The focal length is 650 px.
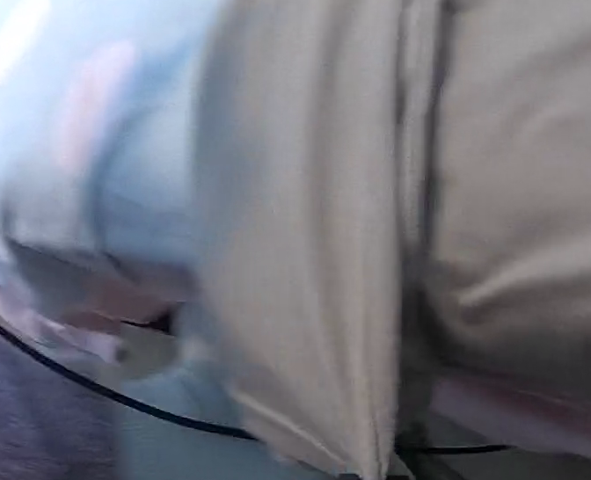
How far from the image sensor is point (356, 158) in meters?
0.161

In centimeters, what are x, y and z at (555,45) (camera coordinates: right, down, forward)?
(5.7, -4.6, 13.8)

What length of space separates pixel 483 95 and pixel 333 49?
0.149ft

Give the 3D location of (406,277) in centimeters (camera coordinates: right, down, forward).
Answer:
(2.7, 0.9, 15.9)

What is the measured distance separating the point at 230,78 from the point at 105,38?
0.414 feet

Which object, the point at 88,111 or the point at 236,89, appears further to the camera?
the point at 88,111

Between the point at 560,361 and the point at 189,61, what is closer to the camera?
the point at 560,361

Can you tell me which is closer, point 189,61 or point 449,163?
point 449,163

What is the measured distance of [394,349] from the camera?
140mm

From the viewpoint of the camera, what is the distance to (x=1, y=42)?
1.391 ft

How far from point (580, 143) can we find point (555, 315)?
0.038m

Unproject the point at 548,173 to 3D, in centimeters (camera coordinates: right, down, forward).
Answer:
(5.3, -1.5, 13.3)

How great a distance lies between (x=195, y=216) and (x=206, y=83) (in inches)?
1.72

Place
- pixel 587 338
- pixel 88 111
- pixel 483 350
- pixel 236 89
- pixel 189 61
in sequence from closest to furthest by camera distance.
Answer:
pixel 587 338, pixel 483 350, pixel 236 89, pixel 189 61, pixel 88 111

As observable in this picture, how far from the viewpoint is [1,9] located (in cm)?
46.2

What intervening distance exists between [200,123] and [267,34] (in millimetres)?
36

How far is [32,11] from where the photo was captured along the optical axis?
400 millimetres

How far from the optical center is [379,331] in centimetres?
14.1

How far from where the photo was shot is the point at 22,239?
1.098 feet

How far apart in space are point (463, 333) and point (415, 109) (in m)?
0.057

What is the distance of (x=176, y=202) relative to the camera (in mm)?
228

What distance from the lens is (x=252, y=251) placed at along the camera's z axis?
7.02 inches

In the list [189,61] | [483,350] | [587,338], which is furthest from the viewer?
[189,61]
